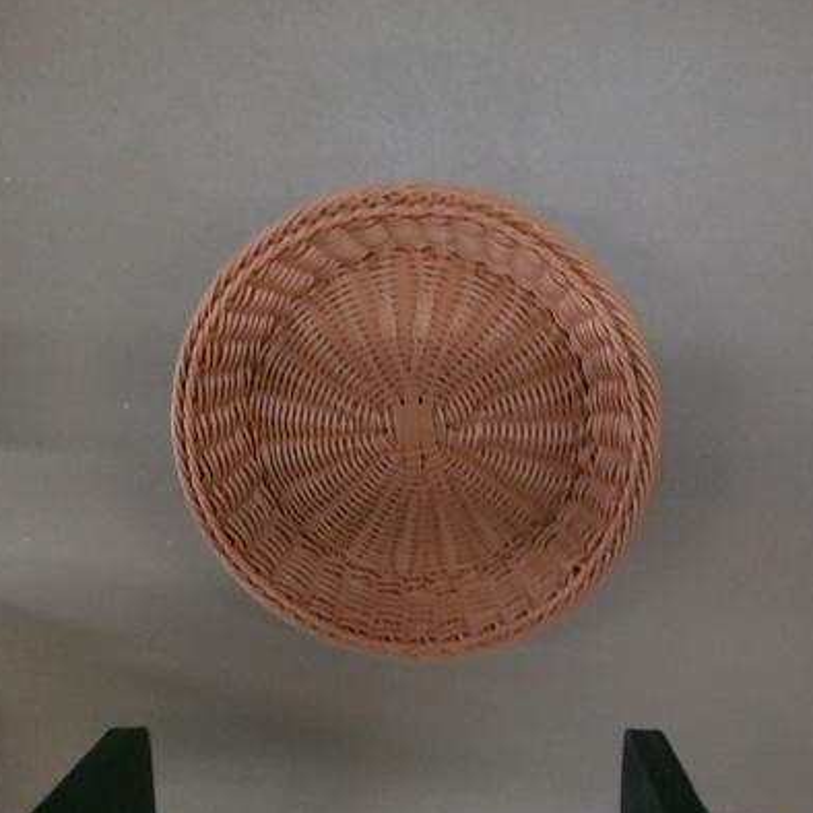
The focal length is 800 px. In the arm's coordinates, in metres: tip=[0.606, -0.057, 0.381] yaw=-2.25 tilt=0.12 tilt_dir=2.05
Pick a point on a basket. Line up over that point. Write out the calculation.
Basket: pixel (417, 391)
Going straight down, the gripper lands at: (458, 411)
Offset right in the image ≈ -0.026 m
Offset up in the image ≈ 0.014 m
Image right, in the arm's axes = (cos(yaw), sin(yaw)) = (cos(-2.25), sin(-2.25)) = (-0.628, -0.778)
Image up, in the arm's axes = (-sin(yaw), cos(yaw)) = (0.778, -0.628)
Move = offset right · image right + offset up · image up = -0.026 · (-0.628, -0.778) + 0.014 · (0.778, -0.628) = (0.027, 0.011) m
Goal = tip + move = (0.606, -0.057) + (0.027, 0.011) = (0.633, -0.046) m
Length of the move = √(0.027² + 0.011²) = 0.029 m
Lined up before moving (within 0.02 m)? 0.029 ≥ 0.02, so no
